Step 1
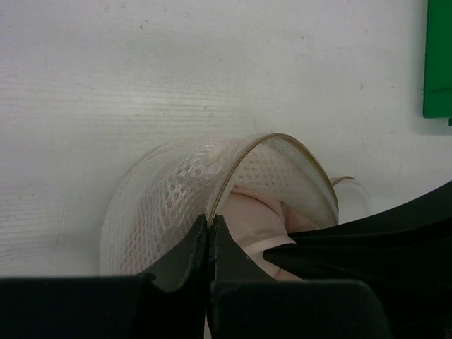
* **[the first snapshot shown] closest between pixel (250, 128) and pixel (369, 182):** pixel (250, 128)
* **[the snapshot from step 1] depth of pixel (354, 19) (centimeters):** 31.3
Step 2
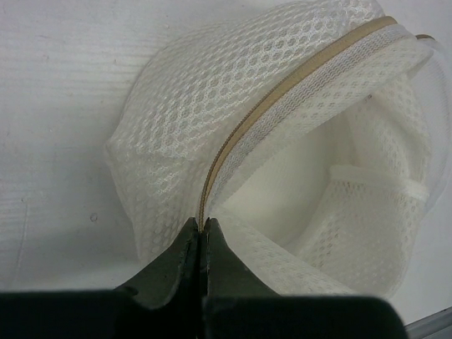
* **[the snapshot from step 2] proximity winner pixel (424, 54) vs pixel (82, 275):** pixel (424, 54)
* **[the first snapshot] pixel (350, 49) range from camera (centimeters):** 31.3
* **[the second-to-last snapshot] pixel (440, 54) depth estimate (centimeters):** 36.0
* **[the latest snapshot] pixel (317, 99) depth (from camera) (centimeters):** 13.6
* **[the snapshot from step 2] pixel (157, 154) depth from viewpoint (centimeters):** 14.1
